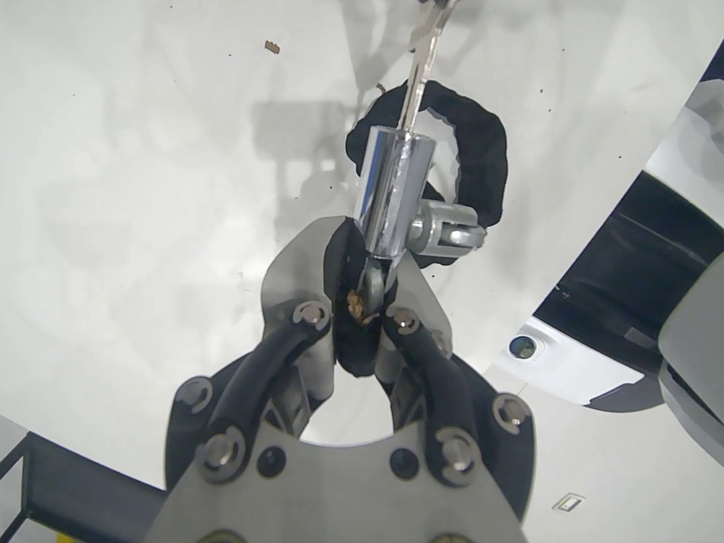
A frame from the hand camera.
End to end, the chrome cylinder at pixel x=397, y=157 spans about 3 cm.
